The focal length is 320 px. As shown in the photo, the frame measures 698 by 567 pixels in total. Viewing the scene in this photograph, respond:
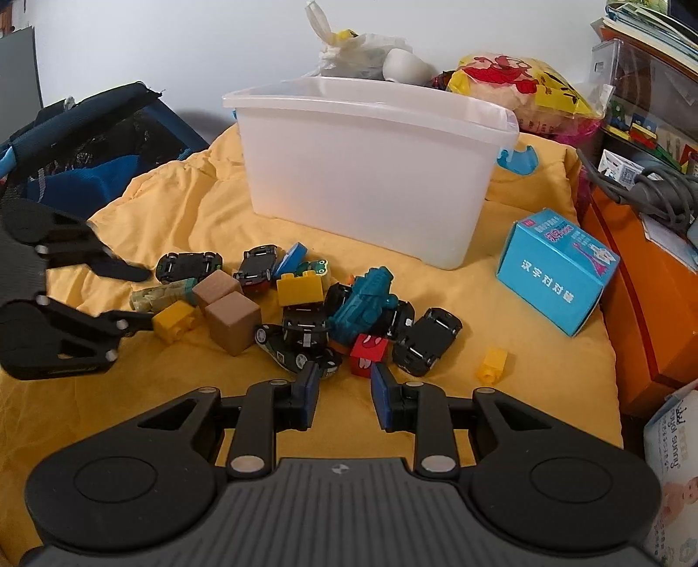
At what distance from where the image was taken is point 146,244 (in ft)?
0.96

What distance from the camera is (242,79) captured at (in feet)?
2.45

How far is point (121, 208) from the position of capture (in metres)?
0.35

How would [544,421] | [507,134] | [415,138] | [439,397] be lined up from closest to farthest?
[544,421] < [439,397] < [507,134] < [415,138]

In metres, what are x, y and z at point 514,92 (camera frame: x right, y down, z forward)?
(0.235, -0.280, 0.345)

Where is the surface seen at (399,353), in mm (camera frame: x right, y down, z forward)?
(34, 38, 201)

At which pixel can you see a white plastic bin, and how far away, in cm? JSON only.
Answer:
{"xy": [371, 175], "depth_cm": 25.6}

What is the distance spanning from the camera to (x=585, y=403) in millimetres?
176

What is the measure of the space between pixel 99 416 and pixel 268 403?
0.18 m

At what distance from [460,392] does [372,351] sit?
0.06 m

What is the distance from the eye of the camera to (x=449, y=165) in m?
0.22

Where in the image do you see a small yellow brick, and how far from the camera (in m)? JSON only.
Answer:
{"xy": [493, 364], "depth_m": 0.196}

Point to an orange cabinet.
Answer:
(646, 305)

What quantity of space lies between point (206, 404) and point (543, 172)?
0.39 metres

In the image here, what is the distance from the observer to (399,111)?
0.20 meters

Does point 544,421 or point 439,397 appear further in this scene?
point 439,397

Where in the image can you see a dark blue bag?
(87, 144)

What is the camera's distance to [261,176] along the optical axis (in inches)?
12.26

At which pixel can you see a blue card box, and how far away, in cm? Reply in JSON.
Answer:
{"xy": [556, 271], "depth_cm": 22.7}

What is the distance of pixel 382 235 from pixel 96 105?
62.5 cm

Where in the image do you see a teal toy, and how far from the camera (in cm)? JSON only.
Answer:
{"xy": [367, 301], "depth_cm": 20.7}

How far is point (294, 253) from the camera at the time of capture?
254 mm

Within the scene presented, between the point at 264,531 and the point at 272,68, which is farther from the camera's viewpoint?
the point at 272,68
